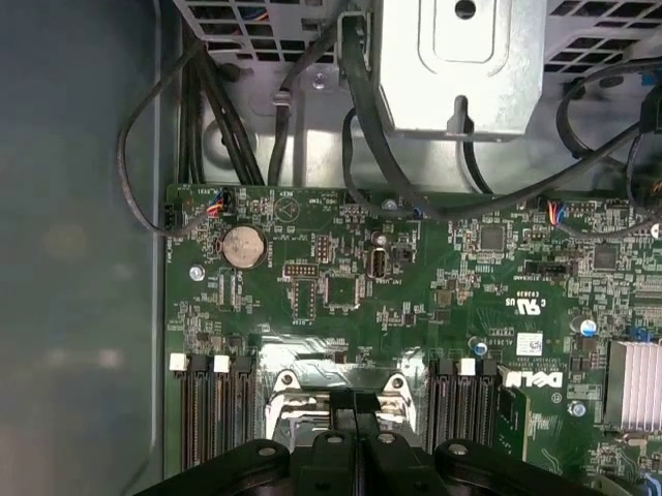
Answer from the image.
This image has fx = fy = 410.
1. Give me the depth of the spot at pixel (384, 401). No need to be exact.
Estimated at 21 centimetres.
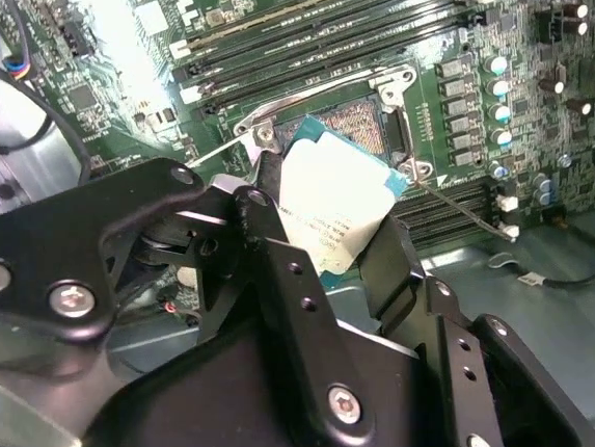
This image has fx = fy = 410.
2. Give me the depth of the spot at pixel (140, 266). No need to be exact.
Estimated at 10 centimetres.
